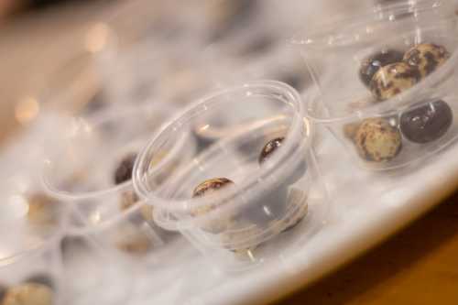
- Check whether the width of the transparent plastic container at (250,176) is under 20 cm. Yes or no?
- Yes.
